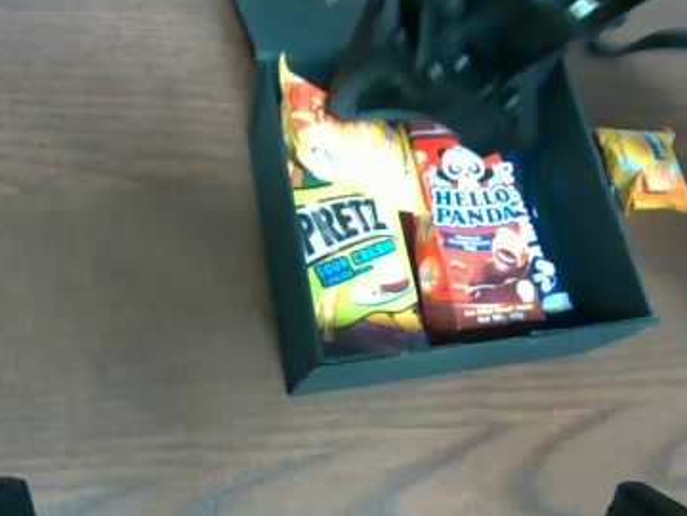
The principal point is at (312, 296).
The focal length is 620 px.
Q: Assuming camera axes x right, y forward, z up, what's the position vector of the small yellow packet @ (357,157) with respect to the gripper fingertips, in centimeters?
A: (2.6, 26.4, 11.3)
